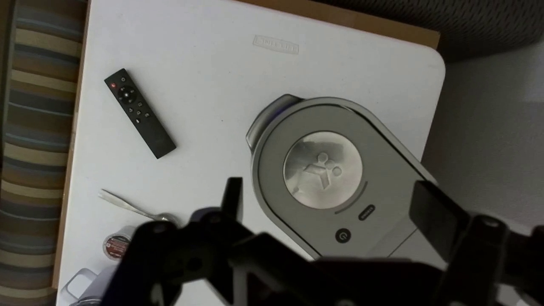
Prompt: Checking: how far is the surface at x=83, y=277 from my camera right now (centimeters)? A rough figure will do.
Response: around 57 centimeters

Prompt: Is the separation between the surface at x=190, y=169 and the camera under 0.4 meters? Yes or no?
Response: no

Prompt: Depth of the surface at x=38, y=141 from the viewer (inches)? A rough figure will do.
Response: around 22 inches

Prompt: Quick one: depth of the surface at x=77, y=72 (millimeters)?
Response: around 563 millimeters

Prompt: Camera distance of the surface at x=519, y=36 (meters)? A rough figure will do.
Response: around 0.63 meters

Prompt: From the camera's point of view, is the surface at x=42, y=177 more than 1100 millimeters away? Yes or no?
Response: no

